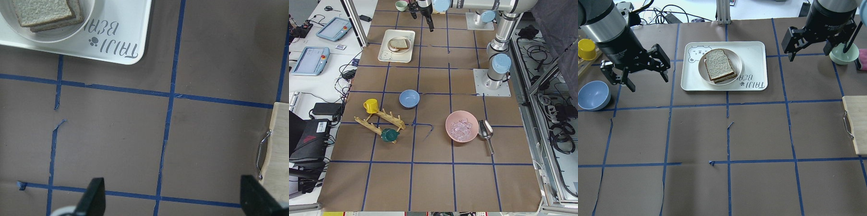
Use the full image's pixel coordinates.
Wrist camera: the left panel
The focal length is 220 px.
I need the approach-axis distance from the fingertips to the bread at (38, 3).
11.2 in.
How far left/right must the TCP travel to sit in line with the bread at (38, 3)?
9.2 in left.
